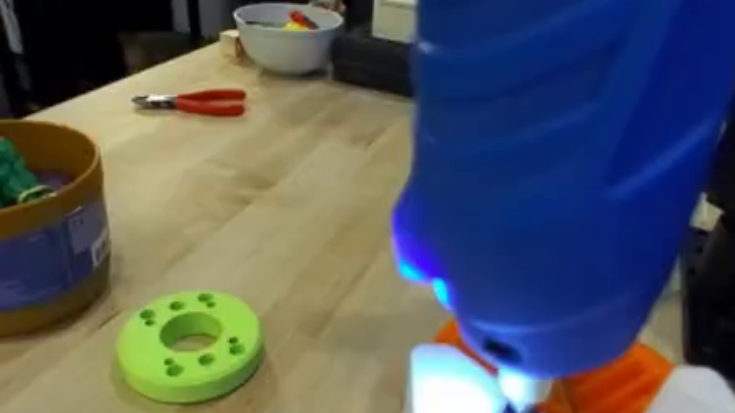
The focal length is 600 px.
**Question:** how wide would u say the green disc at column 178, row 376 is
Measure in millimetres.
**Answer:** 87 mm

